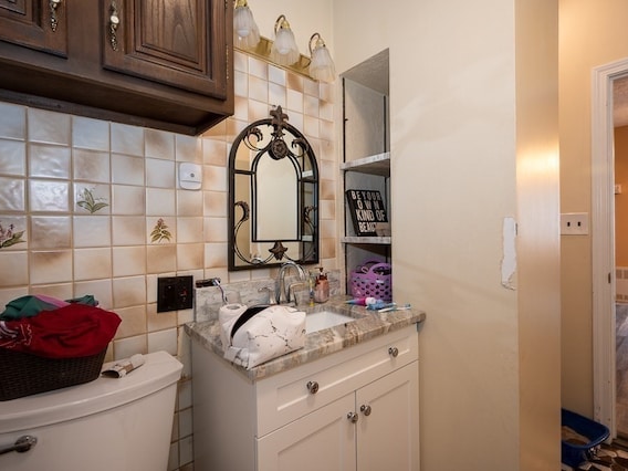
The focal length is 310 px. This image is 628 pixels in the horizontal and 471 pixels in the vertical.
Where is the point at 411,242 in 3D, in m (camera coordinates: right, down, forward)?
(0.40, 0.03, 1.30)

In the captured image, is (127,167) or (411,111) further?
(411,111)

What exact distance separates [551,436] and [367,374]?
0.85m

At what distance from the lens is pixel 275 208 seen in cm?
139

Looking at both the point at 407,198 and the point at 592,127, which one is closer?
the point at 407,198

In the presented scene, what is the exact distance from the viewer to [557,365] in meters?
1.35

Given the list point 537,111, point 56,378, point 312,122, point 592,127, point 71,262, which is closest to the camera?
point 56,378

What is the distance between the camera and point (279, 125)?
4.50 ft

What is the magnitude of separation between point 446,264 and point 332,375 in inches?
23.6

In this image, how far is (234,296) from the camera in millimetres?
1229

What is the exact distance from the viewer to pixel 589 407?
1858 millimetres

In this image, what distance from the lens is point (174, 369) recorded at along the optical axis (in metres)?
0.89

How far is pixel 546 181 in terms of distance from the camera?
4.15ft

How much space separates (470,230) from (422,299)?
1.11 feet

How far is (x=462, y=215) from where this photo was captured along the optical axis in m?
1.15

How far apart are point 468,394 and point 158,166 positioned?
1392mm

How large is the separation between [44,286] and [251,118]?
94 centimetres

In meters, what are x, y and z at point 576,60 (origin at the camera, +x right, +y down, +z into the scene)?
(1.55, -1.04, 1.90)

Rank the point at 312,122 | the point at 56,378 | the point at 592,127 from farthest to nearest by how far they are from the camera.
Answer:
the point at 592,127
the point at 312,122
the point at 56,378

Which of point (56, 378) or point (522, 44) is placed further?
point (522, 44)

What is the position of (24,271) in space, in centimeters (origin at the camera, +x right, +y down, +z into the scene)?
(-82, 10, 84)

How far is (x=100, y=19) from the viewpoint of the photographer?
28.4 inches

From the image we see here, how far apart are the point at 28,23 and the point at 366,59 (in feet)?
4.12
